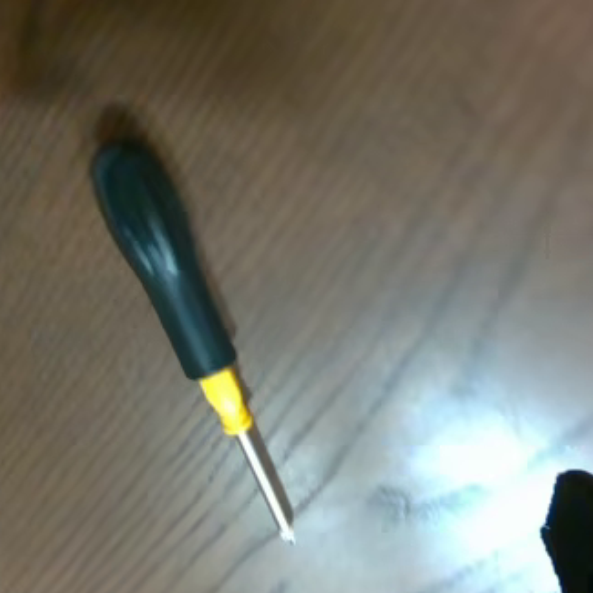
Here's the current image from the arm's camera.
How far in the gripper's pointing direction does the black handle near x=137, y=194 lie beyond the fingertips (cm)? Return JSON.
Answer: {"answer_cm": 9.9}
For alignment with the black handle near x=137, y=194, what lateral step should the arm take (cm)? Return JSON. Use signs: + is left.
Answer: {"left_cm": 3.6}
